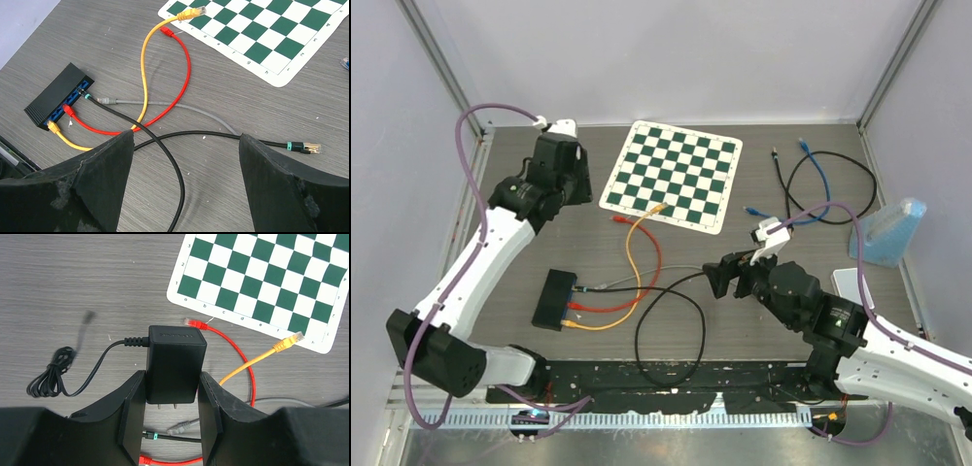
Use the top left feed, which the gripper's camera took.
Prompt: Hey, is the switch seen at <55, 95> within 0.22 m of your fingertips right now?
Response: No.

